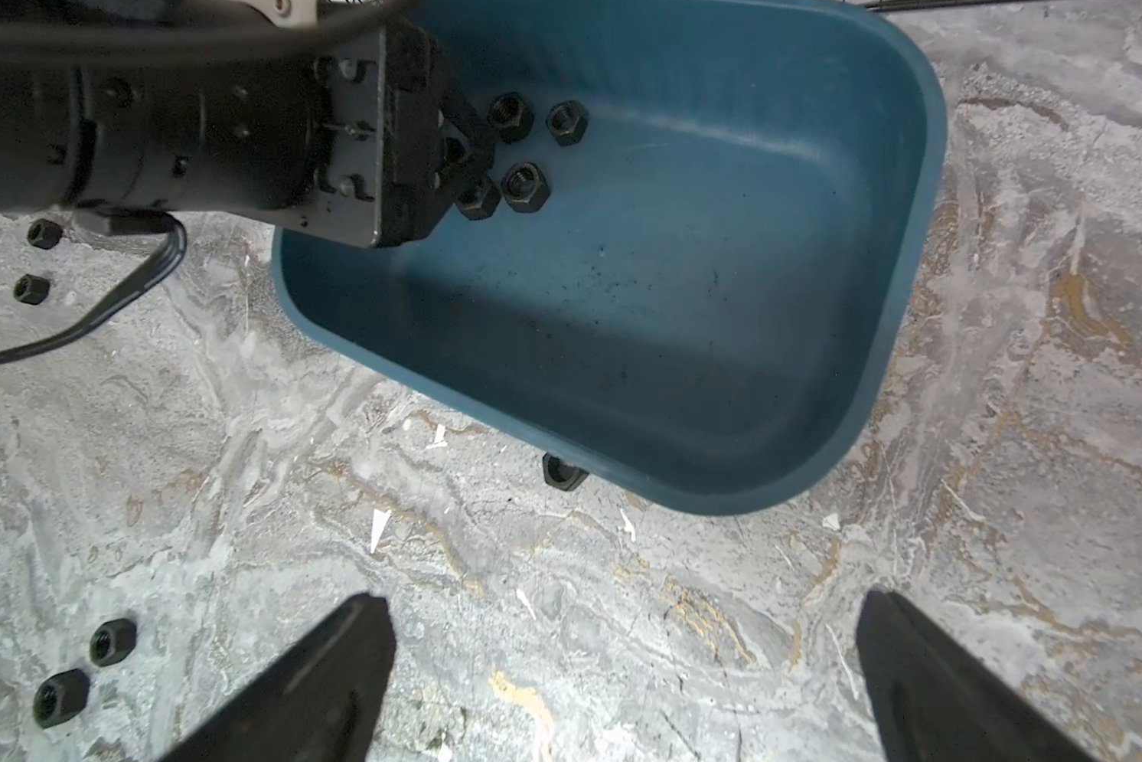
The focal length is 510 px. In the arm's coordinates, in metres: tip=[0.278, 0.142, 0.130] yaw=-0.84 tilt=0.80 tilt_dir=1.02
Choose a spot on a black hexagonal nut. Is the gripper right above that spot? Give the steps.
Black hexagonal nut: at (63, 691)
Spot straight below the gripper: (720, 554)
Offset right in the image ≈ -0.339 m
Offset up in the image ≈ -0.073 m
Image right, in the arm's axes = (cos(yaw), sin(yaw)) = (cos(-0.84), sin(-0.84)) = (0.667, -0.745)
Image up, in the arm's axes = (-sin(yaw), cos(yaw)) = (0.745, 0.667)
Move = offset right × image right + offset up × image up = -0.339 × (0.667, -0.745) + (-0.073) × (0.745, 0.667) = (-0.280, 0.204) m
New position = tip + move = (0.278, 0.142) + (-0.280, 0.204) = (-0.002, 0.346) m
Length of the move = √((-0.280)² + 0.204²) = 0.346 m
Lined up (within 0.02 m)? 0.346 ≥ 0.02, so no
